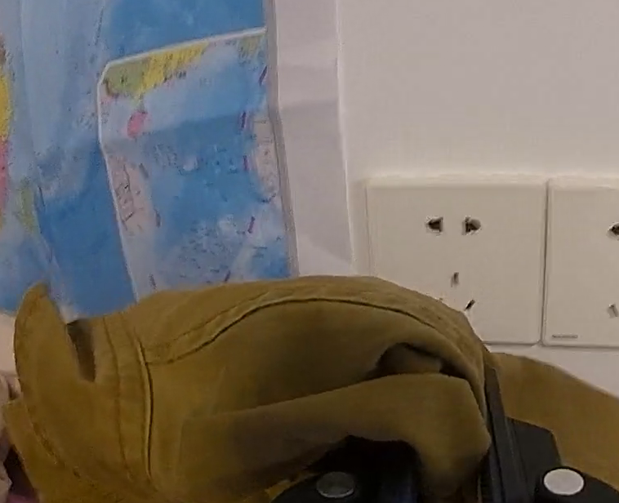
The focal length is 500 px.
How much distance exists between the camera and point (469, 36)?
22.2cm

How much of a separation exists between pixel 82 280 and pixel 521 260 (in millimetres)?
327

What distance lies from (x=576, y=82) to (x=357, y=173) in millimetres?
121

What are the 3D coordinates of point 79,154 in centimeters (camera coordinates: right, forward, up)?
(-17.2, 34.5, 6.9)

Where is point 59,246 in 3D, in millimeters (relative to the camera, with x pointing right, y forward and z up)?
(-209, 388, 5)

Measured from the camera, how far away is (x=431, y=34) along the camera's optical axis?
229mm

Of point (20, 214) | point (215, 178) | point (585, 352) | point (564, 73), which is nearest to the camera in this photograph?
point (564, 73)

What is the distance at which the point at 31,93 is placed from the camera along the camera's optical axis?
1.143ft

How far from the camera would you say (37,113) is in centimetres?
35.1

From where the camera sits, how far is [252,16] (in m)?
0.262

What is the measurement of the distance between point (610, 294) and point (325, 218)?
0.527 feet

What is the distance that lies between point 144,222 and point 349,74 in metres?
0.173

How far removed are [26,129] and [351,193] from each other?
28.0 cm

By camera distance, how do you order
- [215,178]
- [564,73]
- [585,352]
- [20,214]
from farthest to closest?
[20,214], [215,178], [585,352], [564,73]

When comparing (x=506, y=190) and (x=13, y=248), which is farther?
(x=13, y=248)

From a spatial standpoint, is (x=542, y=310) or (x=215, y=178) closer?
(x=542, y=310)

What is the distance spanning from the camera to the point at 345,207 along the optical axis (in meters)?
0.278

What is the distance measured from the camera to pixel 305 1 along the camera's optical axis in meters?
0.248

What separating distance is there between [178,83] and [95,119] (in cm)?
7.8

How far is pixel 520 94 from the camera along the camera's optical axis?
0.221 meters

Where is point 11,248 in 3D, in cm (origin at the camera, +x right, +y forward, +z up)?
(-28.3, 42.1, 0.4)

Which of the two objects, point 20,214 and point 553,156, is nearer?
point 553,156

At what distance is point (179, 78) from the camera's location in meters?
0.292
